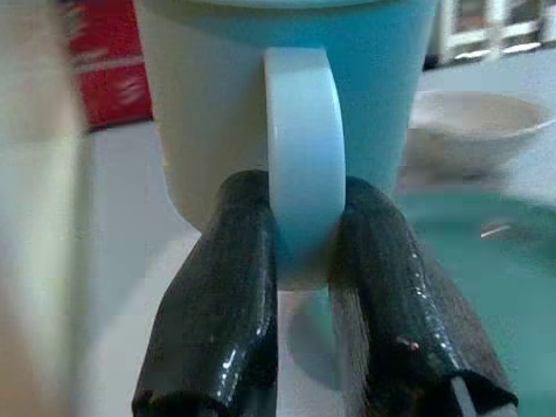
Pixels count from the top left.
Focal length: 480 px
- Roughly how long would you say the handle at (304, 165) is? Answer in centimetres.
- I'd guess 4.4 centimeters.
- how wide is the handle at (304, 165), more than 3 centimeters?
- no
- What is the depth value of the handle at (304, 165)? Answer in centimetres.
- 7.9 centimeters, roughly.
